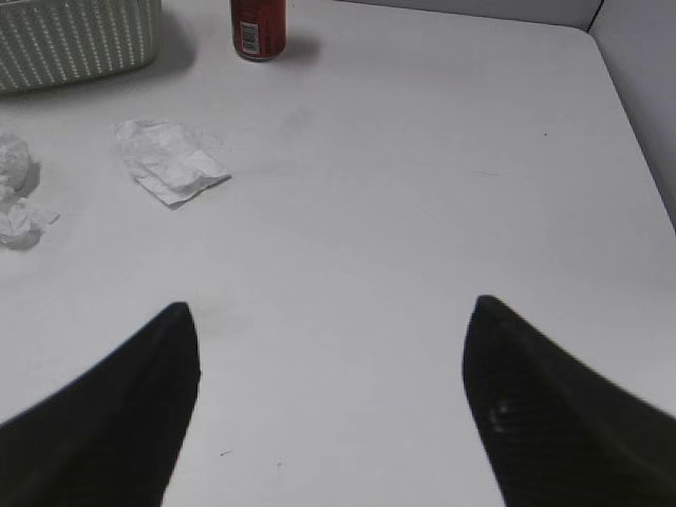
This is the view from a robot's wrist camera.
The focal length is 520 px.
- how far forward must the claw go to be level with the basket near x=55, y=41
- 36.6 cm
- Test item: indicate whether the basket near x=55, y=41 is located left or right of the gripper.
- left
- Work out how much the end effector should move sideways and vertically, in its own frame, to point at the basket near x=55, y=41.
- left by 22.4 cm, up by 3.9 cm
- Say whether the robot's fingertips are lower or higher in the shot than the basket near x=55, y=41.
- lower
